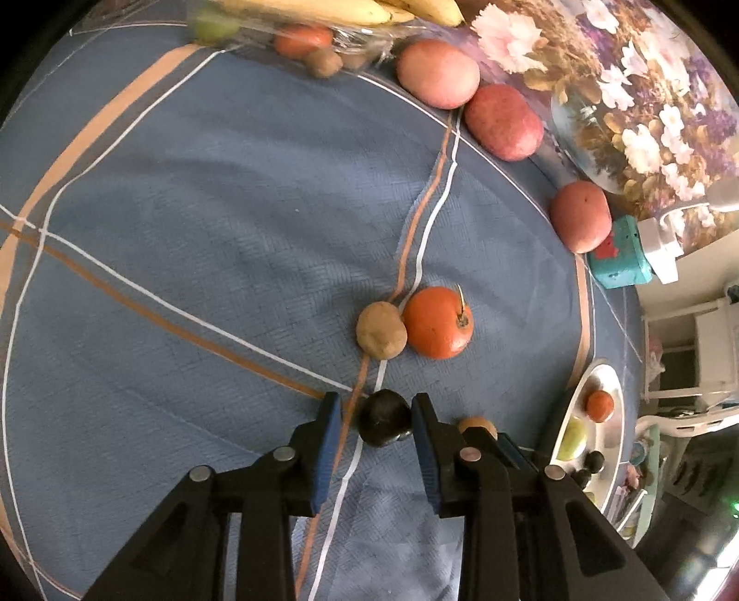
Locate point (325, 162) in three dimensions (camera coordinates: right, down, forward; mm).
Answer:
(-27, -89, 136)

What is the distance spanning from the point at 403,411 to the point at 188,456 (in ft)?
0.319

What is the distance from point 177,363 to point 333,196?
0.110m

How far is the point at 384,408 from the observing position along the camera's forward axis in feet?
0.381

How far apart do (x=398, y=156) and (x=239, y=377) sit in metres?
0.156

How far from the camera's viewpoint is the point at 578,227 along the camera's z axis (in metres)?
0.218

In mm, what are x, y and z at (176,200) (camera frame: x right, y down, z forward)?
(-92, -58, 100)

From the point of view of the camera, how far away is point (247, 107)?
119mm

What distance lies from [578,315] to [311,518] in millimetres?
283

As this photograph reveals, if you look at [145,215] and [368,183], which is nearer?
[145,215]

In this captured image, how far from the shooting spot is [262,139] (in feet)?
0.399

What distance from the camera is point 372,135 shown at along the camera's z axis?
0.152 metres

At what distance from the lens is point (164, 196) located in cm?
9.7

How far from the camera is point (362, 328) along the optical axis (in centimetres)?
12.4

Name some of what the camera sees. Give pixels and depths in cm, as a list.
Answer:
- small dark fruit (384, 417): 11.5 cm

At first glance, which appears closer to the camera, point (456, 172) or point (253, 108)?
point (253, 108)

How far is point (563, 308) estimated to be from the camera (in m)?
0.216

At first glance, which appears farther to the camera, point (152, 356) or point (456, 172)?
point (456, 172)
